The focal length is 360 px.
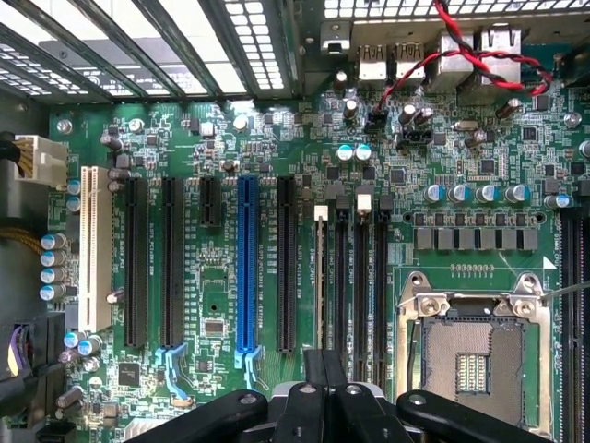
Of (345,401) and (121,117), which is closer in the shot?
(345,401)

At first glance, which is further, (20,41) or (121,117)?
(121,117)

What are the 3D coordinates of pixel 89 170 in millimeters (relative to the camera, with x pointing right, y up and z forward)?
(-105, 29, 186)

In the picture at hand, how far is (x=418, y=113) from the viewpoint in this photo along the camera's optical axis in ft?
0.601

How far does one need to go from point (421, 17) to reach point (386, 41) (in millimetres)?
21

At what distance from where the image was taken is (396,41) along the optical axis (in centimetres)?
17.2

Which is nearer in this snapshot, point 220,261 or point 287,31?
point 287,31

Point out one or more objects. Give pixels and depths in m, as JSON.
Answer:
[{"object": "ram", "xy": [319, 276], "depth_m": 0.185}]

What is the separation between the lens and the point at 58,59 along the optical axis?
6.07 inches

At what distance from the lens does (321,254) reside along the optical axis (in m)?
0.185

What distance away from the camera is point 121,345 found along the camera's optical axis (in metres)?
0.199

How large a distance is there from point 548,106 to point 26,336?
11.18 inches

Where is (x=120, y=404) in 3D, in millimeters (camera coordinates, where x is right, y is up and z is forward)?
(-96, -99, 198)

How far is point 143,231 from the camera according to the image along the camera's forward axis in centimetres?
19.5

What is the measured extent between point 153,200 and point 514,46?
7.49 inches

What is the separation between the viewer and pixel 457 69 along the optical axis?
0.527 feet

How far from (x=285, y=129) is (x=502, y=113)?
0.111m

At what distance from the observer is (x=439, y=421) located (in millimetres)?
85
